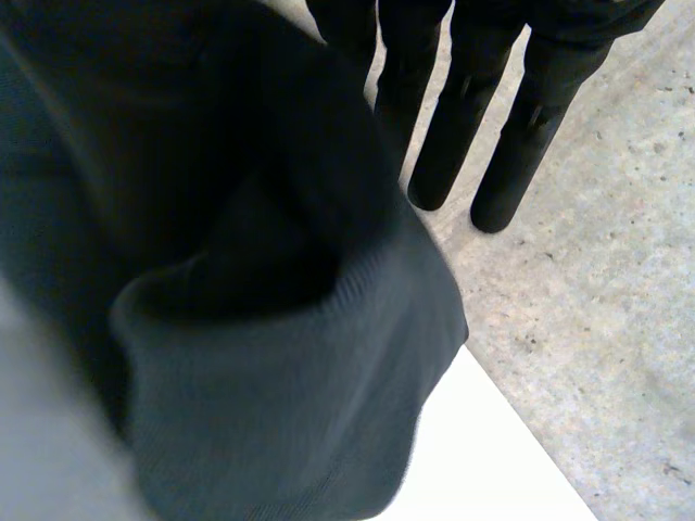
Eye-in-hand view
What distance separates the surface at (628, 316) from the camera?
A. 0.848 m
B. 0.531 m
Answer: B
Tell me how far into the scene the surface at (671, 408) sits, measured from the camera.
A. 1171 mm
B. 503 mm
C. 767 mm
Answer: B
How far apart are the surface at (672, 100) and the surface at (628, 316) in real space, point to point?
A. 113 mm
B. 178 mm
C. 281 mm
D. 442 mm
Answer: C
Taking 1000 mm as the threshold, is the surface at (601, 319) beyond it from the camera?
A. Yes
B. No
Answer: B
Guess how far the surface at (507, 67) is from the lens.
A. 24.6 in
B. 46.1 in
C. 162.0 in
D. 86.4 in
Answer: A
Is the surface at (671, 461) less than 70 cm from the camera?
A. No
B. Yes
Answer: B
